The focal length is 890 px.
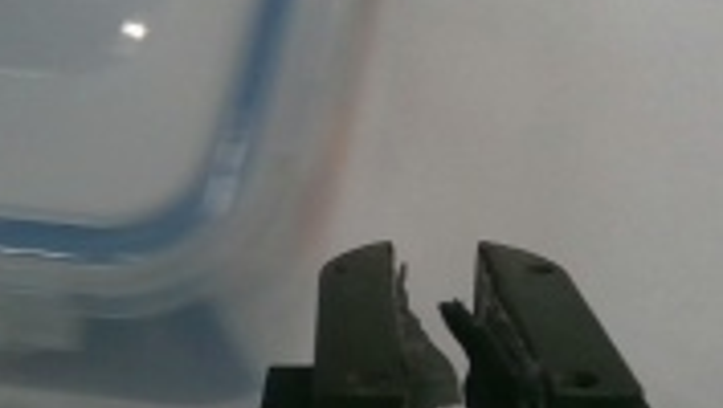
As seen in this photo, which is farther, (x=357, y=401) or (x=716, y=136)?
(x=716, y=136)

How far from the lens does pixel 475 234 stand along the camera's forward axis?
17.9cm

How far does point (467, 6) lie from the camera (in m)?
0.212

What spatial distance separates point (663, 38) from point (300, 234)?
0.303 feet

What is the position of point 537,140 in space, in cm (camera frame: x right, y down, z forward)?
(3.7, -1.3, 19.0)

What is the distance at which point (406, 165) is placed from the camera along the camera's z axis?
0.625ft

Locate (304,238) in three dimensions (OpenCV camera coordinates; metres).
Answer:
(-0.012, 0.007, 0.184)

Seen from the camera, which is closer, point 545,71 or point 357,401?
point 357,401

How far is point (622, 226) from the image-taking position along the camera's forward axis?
17.7 cm

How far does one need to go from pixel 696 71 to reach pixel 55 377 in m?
0.149

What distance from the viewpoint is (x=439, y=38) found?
0.208 metres

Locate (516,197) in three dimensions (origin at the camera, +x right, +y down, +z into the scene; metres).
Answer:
(0.032, -0.001, 0.183)

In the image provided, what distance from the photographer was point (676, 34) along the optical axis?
0.201 meters

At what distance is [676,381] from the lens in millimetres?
159

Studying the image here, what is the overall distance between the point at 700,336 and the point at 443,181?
59mm

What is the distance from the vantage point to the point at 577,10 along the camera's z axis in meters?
0.208

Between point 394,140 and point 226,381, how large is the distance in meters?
0.063

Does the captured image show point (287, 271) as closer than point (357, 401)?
No

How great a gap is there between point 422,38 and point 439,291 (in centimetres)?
6.5

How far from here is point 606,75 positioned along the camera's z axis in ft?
0.646

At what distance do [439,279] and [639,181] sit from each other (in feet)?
0.151
